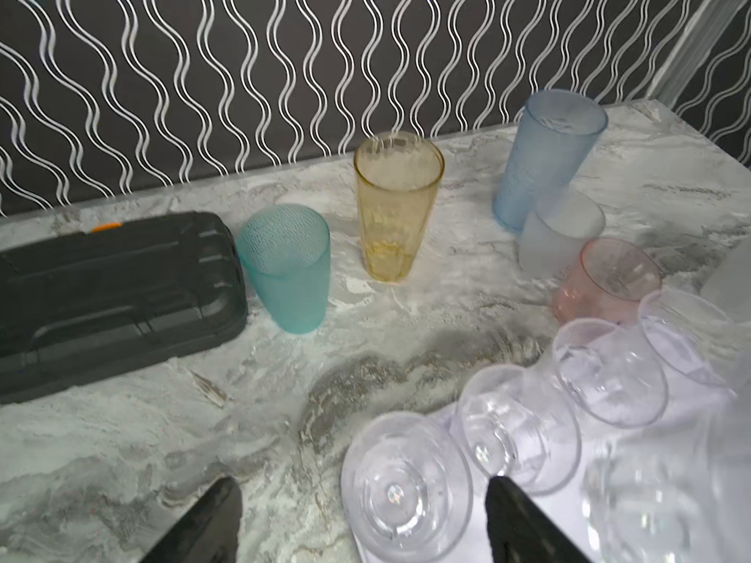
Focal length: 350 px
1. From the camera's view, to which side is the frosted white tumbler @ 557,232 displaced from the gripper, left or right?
Right
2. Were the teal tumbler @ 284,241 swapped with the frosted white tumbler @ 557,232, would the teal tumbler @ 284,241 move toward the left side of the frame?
No
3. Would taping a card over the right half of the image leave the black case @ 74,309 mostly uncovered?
Yes
